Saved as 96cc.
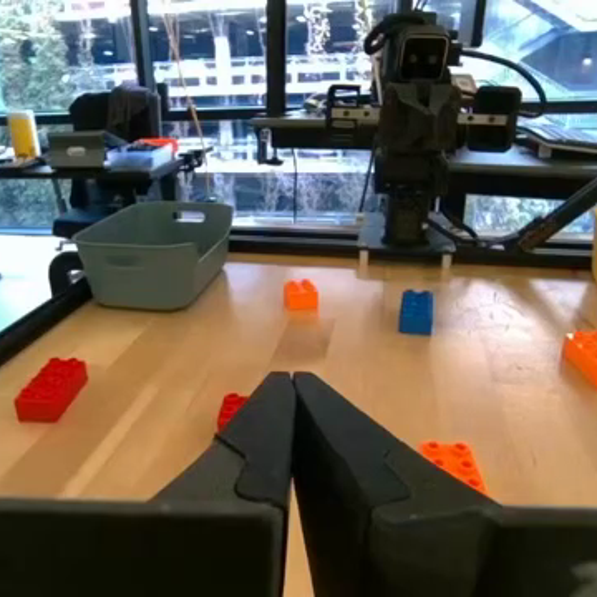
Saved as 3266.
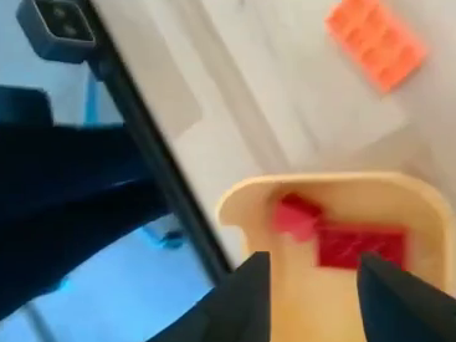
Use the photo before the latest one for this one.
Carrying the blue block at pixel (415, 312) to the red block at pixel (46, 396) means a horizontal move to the left in the frame.
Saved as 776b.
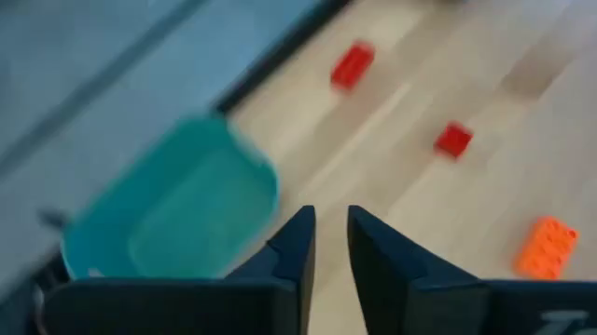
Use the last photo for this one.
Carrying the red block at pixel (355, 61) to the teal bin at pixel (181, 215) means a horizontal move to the left in the frame.
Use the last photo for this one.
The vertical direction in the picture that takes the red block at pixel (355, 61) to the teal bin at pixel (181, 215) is down.
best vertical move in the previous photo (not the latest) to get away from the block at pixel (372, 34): down
